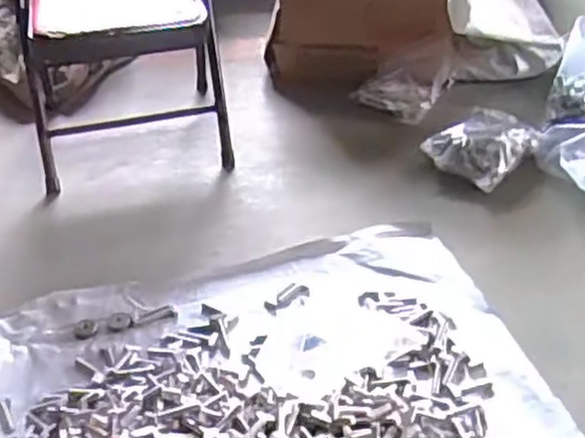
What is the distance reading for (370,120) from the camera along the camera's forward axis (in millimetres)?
1423

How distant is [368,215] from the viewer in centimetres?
115.3

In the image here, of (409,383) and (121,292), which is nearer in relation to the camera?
(409,383)

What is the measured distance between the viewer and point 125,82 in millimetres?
1536

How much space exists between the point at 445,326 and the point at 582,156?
0.41 m

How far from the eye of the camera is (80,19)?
116.7cm

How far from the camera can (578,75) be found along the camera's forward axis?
1.27 metres

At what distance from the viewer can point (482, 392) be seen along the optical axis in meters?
0.88

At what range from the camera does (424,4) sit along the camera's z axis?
133.9cm

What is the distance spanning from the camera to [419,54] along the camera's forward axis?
1408 millimetres

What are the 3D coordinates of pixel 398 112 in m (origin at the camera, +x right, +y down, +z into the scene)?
(0.199, -0.200, 1.402)

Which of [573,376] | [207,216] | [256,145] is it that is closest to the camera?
[573,376]

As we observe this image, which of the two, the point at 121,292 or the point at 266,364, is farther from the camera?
the point at 121,292

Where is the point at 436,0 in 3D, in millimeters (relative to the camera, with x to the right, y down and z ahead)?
(254, -388, 1324)

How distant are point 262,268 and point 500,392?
14.83 inches

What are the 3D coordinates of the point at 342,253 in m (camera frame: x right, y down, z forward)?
(0.073, 0.051, 1.089)

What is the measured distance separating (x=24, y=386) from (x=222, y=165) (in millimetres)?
540

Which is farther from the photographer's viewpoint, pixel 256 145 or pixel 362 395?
pixel 256 145

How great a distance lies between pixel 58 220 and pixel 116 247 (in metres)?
0.13

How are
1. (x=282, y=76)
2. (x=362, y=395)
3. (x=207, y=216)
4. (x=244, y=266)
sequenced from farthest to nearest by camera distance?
(x=282, y=76)
(x=207, y=216)
(x=244, y=266)
(x=362, y=395)

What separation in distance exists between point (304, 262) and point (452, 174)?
0.34 meters

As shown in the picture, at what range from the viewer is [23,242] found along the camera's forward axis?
116.0 centimetres

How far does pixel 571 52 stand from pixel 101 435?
981 millimetres
